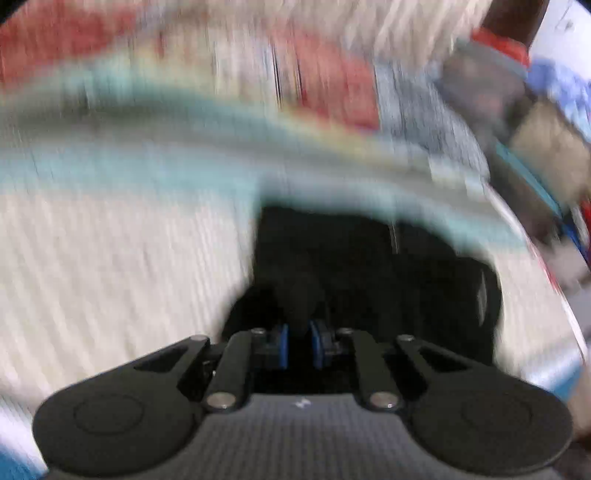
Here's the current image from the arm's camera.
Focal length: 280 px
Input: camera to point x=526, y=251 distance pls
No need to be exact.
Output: about 56 cm
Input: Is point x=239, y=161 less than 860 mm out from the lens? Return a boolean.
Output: true
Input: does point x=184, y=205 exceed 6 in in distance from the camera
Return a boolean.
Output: true
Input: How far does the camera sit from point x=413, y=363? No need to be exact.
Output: about 7 cm
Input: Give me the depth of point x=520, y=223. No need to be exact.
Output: about 72 cm
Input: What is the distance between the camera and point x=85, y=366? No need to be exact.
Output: about 16 cm
